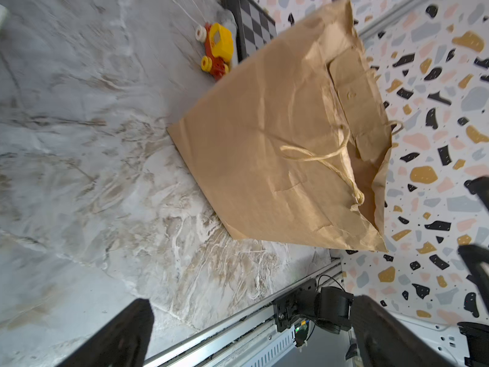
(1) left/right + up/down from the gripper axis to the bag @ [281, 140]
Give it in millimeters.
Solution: The gripper should go 33 millimeters to the right and 30 millimeters up.
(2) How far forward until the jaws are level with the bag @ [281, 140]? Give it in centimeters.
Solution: That'd be 16.8 centimeters.
